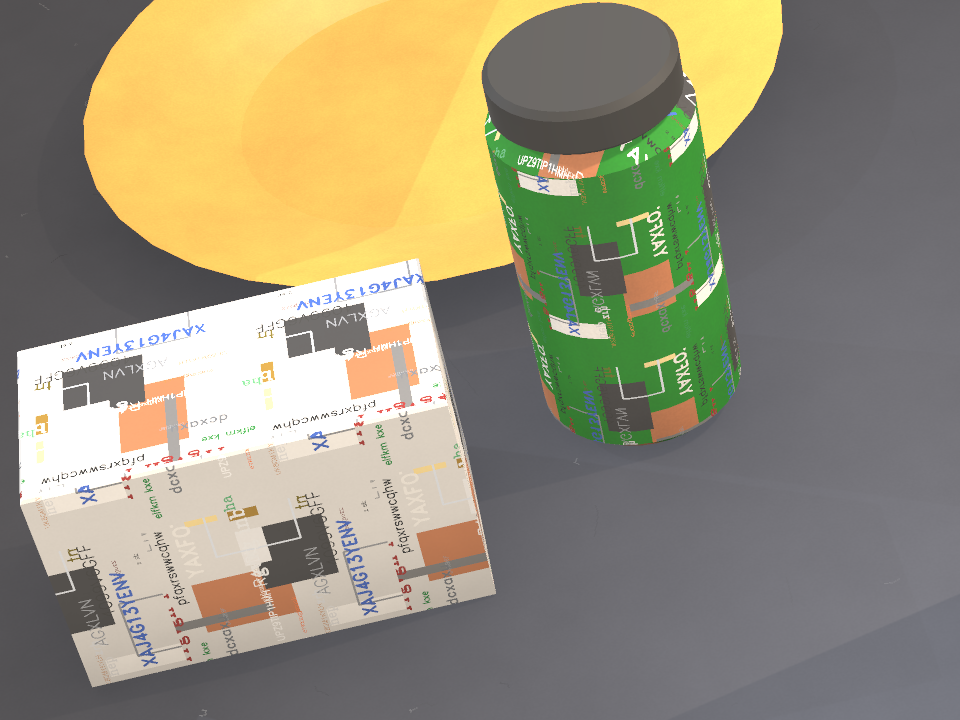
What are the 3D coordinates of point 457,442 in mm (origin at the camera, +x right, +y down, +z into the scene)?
(-6, 23, 809)

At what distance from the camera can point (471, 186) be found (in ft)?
3.250

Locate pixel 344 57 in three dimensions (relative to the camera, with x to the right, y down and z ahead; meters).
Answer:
(-0.050, -0.111, 1.064)

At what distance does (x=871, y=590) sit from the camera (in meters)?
0.819

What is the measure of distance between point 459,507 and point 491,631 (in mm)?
40

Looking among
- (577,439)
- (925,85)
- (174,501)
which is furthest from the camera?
(925,85)

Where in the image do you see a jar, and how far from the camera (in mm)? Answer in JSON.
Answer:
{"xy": [611, 222], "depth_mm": 819}

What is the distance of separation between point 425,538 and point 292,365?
0.062 metres

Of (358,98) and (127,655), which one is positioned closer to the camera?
(127,655)

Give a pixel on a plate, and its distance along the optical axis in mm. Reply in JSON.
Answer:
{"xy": [348, 126], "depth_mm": 1031}

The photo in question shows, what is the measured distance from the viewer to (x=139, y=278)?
993mm

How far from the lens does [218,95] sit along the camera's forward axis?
1.054 metres

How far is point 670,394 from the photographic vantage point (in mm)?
863

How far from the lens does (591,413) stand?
871 millimetres

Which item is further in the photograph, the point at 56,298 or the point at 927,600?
the point at 56,298

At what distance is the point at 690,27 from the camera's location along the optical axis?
40.39 inches

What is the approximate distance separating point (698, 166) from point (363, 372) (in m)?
0.113

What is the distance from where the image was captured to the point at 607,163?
0.809 meters

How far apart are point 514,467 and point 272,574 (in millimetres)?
95
